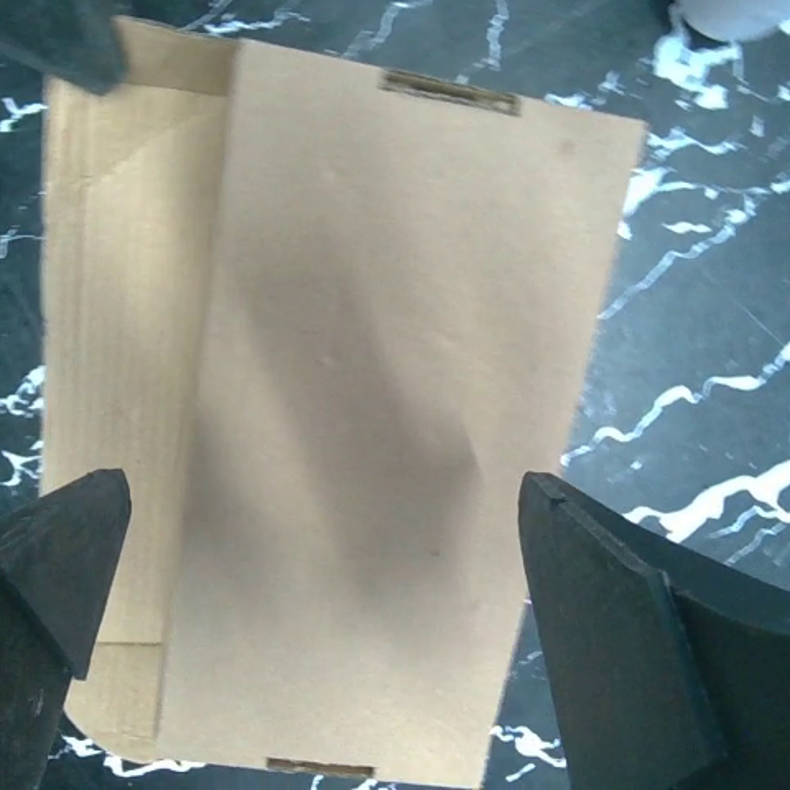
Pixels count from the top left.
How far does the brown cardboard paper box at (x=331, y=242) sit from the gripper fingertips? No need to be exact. It's 5 cm.
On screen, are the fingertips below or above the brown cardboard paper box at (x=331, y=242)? The fingertips appear below the brown cardboard paper box at (x=331, y=242) in the photo.
